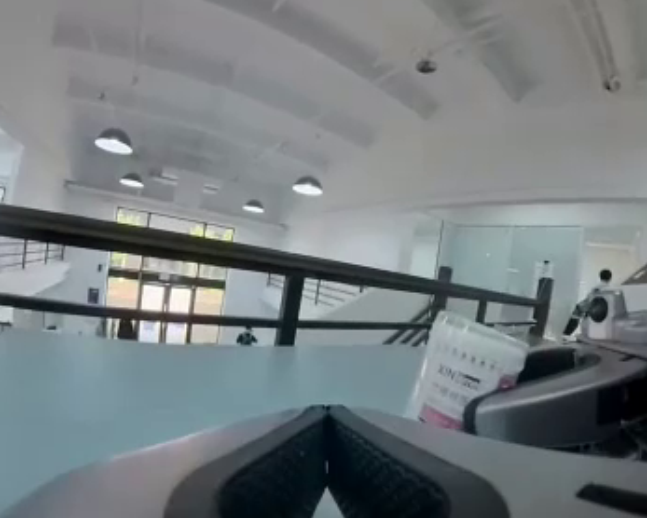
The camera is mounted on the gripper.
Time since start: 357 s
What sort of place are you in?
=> A large, bright indoor hall
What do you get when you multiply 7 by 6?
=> 42
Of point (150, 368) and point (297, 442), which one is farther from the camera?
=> point (150, 368)
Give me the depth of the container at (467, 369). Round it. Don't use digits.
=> thirteen centimetres
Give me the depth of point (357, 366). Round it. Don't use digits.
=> seventy-five centimetres
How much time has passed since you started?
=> 357 seconds
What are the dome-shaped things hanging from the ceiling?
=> They are hanging lamps.
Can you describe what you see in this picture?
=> A white plastic container with printed text and a pink area is touching a gripper on a pale surface, with dark railings and a bright, high-ceilinged interior behind it.
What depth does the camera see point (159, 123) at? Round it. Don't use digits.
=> four hundred eighty-one centimetres
